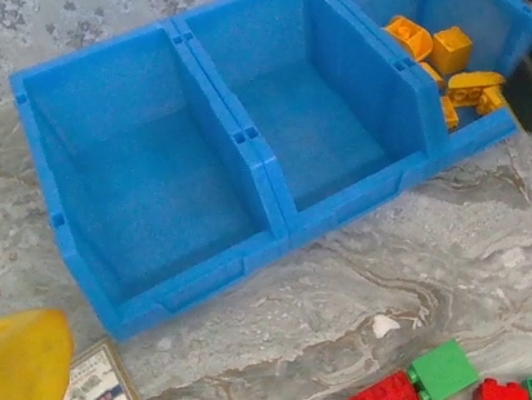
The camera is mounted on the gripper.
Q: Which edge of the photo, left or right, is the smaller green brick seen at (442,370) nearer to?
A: right
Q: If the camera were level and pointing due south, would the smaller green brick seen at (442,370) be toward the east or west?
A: west
